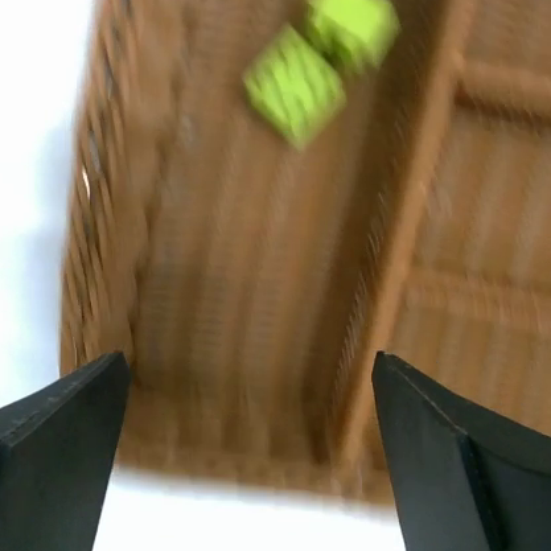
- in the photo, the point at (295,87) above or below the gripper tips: above
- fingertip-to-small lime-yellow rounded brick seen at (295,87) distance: 14 centimetres
